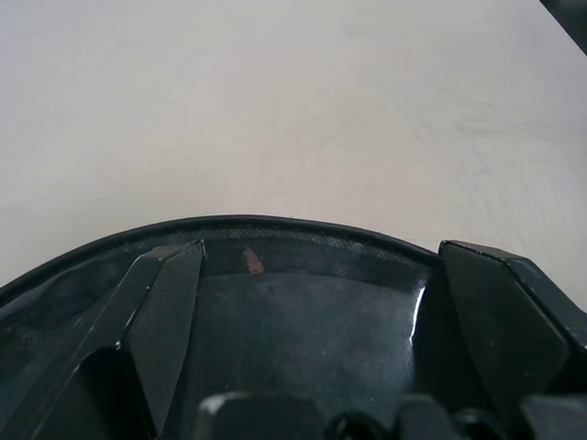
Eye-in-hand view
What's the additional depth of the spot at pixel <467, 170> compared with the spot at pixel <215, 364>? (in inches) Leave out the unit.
2.9

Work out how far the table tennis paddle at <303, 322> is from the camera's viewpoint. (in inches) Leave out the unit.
3.8

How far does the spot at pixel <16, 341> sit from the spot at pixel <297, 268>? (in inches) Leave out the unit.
3.0

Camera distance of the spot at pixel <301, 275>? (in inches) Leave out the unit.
4.2

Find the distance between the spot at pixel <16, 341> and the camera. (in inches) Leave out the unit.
3.6

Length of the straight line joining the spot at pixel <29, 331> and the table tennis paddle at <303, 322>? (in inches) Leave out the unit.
2.8

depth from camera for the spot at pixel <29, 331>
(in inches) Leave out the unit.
3.6

